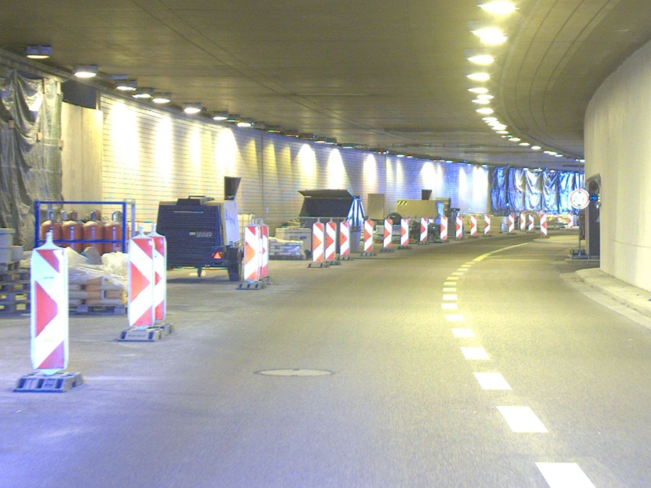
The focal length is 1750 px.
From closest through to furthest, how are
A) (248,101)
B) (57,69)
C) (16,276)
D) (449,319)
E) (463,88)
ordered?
(449,319), (16,276), (57,69), (463,88), (248,101)

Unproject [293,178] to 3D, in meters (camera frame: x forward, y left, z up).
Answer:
(67.26, 1.21, 2.49)

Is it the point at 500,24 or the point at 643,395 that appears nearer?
the point at 643,395

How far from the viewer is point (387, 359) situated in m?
17.8

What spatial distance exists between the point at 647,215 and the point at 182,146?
62.2ft

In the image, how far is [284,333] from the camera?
21.1 meters

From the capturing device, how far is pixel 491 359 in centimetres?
1787

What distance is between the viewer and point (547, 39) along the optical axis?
29.9 metres

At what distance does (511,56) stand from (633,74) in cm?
519

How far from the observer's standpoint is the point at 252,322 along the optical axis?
75.8ft

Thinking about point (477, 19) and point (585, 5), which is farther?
point (477, 19)

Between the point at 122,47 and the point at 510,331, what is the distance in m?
13.1

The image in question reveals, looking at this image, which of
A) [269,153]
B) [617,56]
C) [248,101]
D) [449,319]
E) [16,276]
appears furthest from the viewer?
[269,153]

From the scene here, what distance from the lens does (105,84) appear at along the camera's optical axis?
1610 inches

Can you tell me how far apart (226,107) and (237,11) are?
2673 cm

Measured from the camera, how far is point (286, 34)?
29534 millimetres

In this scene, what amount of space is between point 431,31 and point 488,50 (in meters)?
2.90

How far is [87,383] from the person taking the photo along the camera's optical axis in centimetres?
1463

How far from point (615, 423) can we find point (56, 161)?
24.2 meters

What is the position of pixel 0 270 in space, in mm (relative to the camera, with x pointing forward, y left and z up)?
(24880, 4610, -381)

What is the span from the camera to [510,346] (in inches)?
769

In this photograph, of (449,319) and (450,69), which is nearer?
(449,319)

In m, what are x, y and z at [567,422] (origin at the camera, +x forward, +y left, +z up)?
(12.65, -1.75, -1.29)
